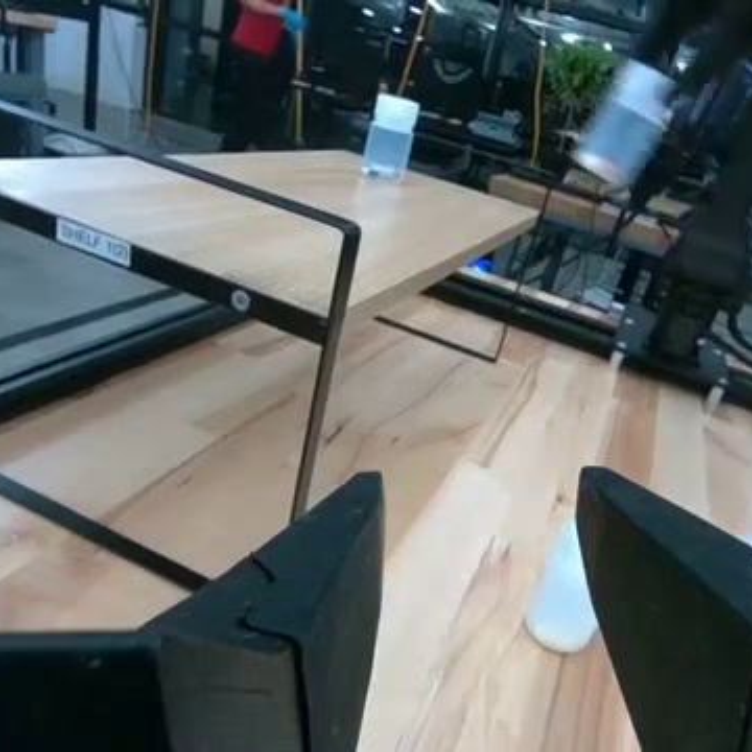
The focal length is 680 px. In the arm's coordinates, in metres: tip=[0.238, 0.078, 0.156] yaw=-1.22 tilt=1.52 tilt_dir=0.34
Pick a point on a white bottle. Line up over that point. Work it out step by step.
White bottle: pixel (562, 619)
Where the gripper would land: below the picture
Offset right in the picture ≈ 0.098 m
Offset up in the picture ≈ 0.159 m
Picture right, in the arm's axes = (cos(yaw), sin(yaw)) = (cos(-1.22), sin(-1.22)) = (0.344, -0.939)
Picture up, in the arm's axes = (-sin(yaw), cos(yaw)) = (0.939, 0.344)
Move = offset right × picture right + offset up × picture up = 0.098 × (0.344, -0.939) + 0.159 × (0.939, 0.344) = (0.183, -0.037) m
Goal = tip + move = (0.238, 0.078) + (0.183, -0.037) = (0.421, 0.041) m
Distance to move = √(0.183² + (-0.037)²) = 0.187 m
Lined up already (within 0.02 m)? 0.187 ≥ 0.02, so no
